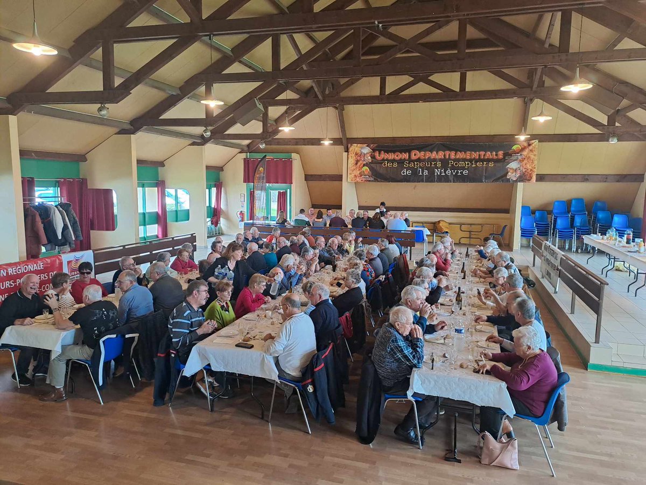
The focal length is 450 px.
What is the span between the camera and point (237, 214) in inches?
692

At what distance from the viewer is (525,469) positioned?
364 cm

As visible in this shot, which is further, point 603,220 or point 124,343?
point 603,220

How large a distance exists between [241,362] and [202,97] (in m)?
9.29

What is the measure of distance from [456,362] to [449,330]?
78 cm

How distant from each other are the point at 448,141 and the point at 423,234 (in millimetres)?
3084

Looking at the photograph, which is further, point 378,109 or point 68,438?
point 378,109

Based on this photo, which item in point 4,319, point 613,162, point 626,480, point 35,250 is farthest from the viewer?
point 613,162

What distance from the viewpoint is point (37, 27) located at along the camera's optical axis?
6738mm

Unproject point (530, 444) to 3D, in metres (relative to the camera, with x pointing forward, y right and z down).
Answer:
(3.99, 1.83, 1.78)

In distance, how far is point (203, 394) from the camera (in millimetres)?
4832

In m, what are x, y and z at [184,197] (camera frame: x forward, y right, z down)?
(15.18, -4.63, -1.50)

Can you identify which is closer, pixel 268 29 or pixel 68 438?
pixel 68 438

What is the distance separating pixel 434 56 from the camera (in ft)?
29.2

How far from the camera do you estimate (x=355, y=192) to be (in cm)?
1630

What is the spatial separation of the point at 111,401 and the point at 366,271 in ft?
13.1

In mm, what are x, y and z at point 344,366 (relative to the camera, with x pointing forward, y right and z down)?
(4645, 223, 1269)

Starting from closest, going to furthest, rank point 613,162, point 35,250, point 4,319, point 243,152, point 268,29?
point 4,319
point 268,29
point 35,250
point 613,162
point 243,152

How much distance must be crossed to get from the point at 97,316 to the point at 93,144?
8267 mm

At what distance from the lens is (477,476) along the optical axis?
3.55 m

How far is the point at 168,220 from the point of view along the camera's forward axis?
15195 millimetres

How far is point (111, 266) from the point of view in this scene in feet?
29.3

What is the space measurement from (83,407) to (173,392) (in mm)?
916
